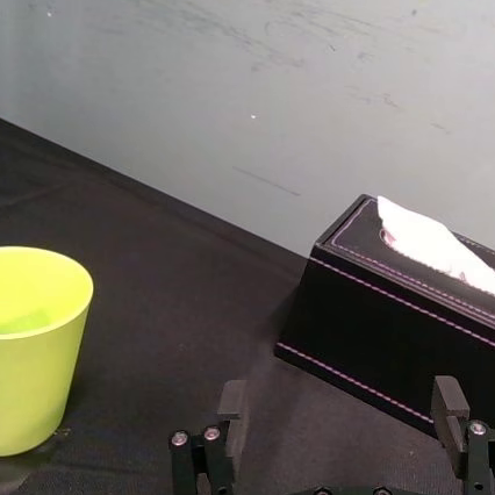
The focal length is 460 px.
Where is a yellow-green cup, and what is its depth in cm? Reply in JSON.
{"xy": [9, 345], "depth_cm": 17.0}
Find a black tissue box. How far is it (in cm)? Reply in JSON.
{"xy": [457, 334], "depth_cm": 27.3}
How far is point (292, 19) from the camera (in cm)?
63.2
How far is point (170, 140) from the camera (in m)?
0.765
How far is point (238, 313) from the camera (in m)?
0.356
